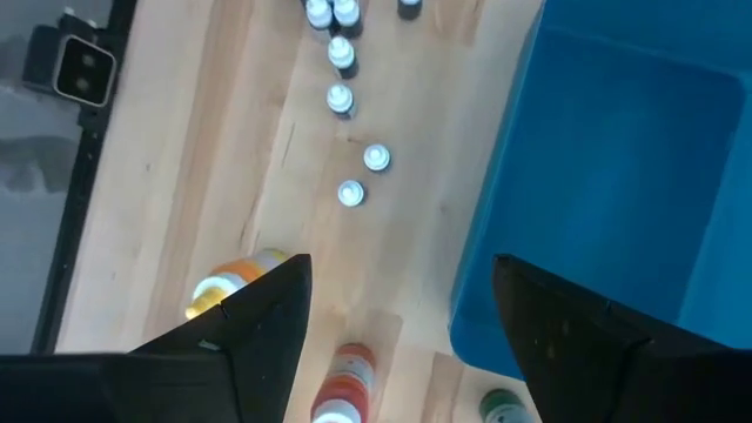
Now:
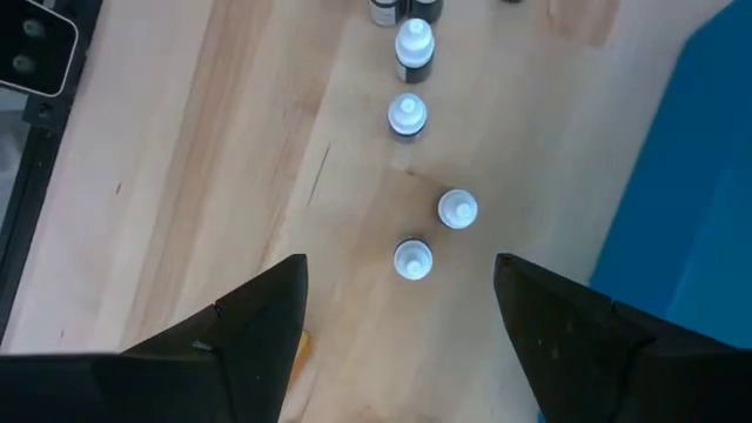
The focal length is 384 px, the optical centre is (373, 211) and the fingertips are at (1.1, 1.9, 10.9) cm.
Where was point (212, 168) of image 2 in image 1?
[213, 148]
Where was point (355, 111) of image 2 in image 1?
[310, 101]
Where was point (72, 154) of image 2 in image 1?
[113, 148]
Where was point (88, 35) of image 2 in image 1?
[120, 62]
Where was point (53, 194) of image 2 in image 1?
[101, 176]
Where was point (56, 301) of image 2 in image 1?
[107, 253]
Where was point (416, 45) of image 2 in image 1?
[340, 53]
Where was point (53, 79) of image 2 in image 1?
[100, 94]
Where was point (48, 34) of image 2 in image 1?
[96, 64]
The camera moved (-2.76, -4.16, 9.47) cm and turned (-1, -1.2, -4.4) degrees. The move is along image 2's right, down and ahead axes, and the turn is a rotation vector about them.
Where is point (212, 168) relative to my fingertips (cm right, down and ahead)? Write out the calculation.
Match in image 1: (213, 148)
Lens distortion: small
Without the rotation = (213, 148) rotated by (1, 1.2, 4.4) degrees = (227, 130)
Parallax in y = 130 - 168 = -38 px
Pixels from centre = 130 - 211 = -81 px
Depth = (focal length * move down - pixels from centre * move ahead) / parallax = (384 * (-4.16) - (-81) * 9.47) / (-38) = (-1597.44 - (-767.07)) / (-38) = -830.37 / (-38) = 21.9 cm
Right of the camera = (x - centre x) * depth / focal length = (212 - 373) * 21.9 / 384 = -9.2 cm
Down from the camera = (y - centre y) * depth / focal length = (168 - 211) * 21.9 / 384 = -2.5 cm
Offset = (right, down, depth) - fingertips = (-9.2, -2.5, 21.9) - (1.1, 1.9, 10.9) = (-10.3, -4.4, 11.0) cm
Would closing now pinch that exact spot? no
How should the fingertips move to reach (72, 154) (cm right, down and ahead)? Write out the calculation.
Match in image 1: (113, 148)
Lens distortion: small
Without the rotation = (113, 148) rotated by (1, 1.2, 4.4) degrees = (129, 123)
Parallax in x = 129 - 72 = 57 px
Pixels from centre = 129 - 373 = -244 px
Depth = (focal length * move right - pixels from centre * move ahead) / parallax = (384 * (-2.76) - (-244) * 9.47) / 57 = (-1059.84 - (-2310.68)) / 57 = 1250.84 / 57 = 21.9 cm
Right of the camera: about -17.4 cm
Down from the camera: about -3.3 cm
Offset = (right, down, depth) - fingertips = (-17.4, -3.3, 21.9) - (1.1, 1.9, 10.9) = (-18.5, -5.2, 11.0) cm
Would closing now pinch that exact spot? no
